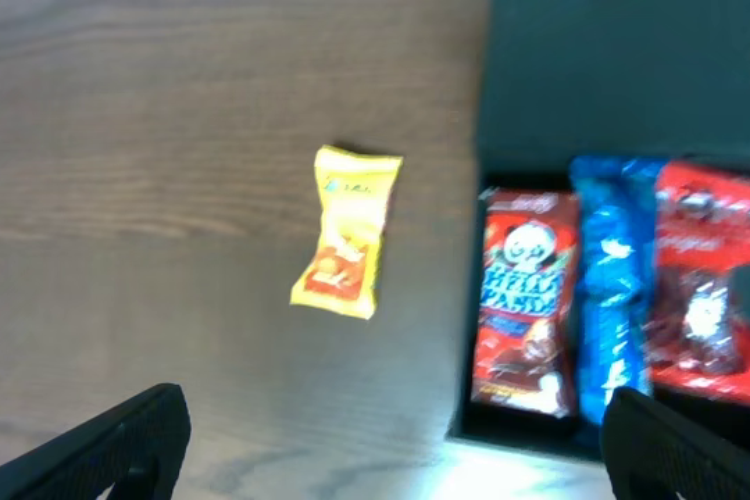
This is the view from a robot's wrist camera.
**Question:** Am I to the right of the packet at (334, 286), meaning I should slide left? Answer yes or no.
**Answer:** yes

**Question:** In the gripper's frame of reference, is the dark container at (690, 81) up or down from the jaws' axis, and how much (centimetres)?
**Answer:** up 5

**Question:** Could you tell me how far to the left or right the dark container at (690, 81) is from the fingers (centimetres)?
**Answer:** right 17

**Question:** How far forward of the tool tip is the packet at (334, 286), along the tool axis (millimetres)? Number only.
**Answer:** 232

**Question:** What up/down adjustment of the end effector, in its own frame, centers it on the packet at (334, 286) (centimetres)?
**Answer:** down 11

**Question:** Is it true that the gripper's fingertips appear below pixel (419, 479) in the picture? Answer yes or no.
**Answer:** no

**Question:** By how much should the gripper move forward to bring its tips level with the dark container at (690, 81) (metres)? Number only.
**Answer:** 0.20

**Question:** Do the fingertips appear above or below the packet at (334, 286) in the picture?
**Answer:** below

